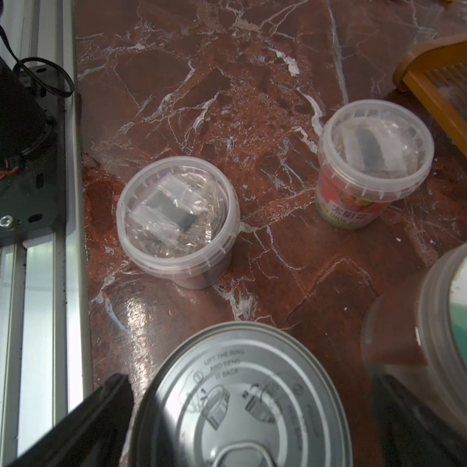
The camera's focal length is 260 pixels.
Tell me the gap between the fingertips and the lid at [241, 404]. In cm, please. Estimated at 0.7cm.
